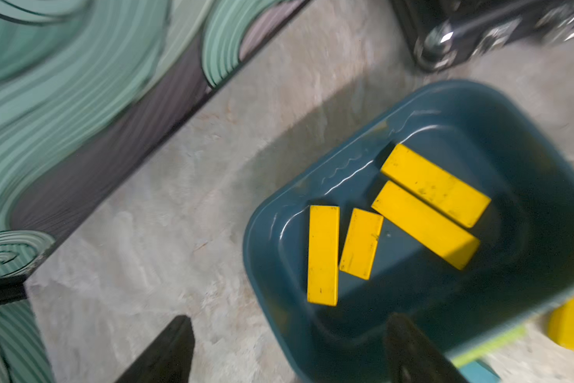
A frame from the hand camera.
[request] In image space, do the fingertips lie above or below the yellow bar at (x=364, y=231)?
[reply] Below.
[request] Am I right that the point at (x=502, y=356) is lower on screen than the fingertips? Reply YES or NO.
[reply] YES.
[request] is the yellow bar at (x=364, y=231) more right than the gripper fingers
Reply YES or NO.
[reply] YES.
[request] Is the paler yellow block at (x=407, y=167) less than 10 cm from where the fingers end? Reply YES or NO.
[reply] NO.
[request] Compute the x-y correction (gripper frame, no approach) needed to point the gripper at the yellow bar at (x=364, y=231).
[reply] Right by 7.1 cm, down by 6.9 cm.
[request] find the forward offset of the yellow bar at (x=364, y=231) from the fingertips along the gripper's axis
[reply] Roughly 13.6 cm.
